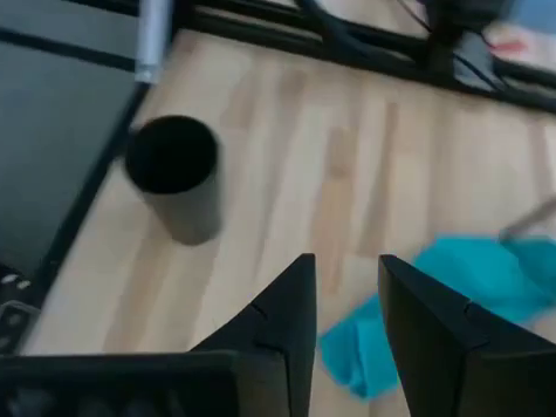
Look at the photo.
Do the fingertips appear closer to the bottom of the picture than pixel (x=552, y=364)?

No.

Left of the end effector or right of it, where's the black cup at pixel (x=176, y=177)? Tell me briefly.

Pretty sure it's left.

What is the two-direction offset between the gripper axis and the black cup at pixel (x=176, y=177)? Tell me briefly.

Go 14.9 cm to the left and 4.7 cm down.

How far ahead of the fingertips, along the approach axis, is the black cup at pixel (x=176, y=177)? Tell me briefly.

Something like 25.6 cm.

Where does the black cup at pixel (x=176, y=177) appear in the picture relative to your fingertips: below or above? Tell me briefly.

The black cup at pixel (x=176, y=177) appears above the fingertips in the picture.

